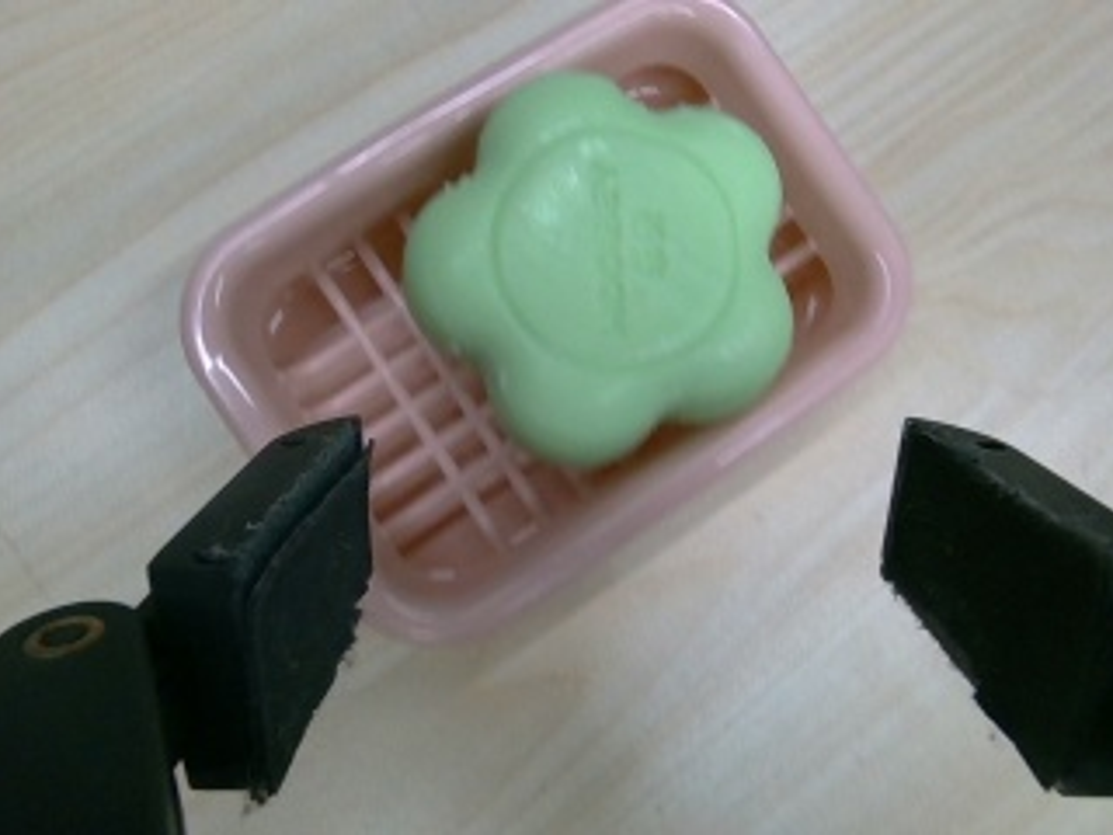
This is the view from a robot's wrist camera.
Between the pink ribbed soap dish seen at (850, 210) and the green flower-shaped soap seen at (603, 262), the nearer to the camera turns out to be the green flower-shaped soap.
